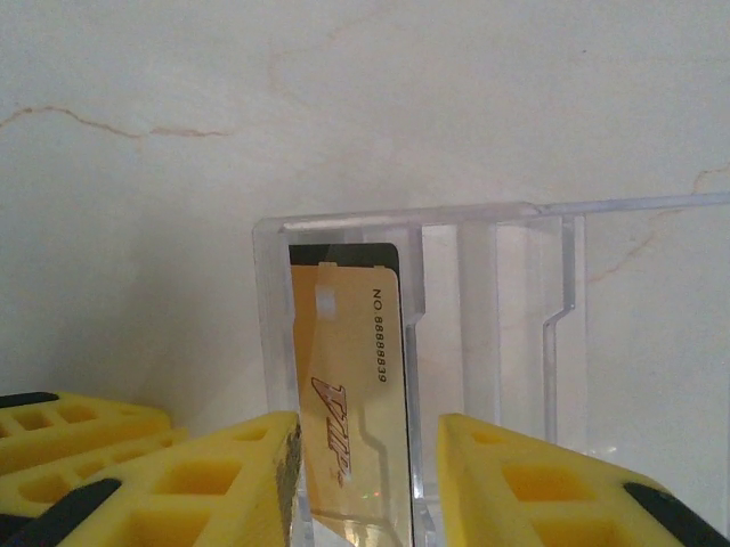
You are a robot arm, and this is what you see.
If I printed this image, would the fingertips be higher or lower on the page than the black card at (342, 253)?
lower
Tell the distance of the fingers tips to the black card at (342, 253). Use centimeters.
4.6 cm
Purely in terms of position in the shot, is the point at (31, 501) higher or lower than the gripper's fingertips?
lower
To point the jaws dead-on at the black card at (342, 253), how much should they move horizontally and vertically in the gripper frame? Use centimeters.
left: 0.7 cm, up: 2.4 cm
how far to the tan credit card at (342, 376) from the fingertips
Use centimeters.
3.2 cm
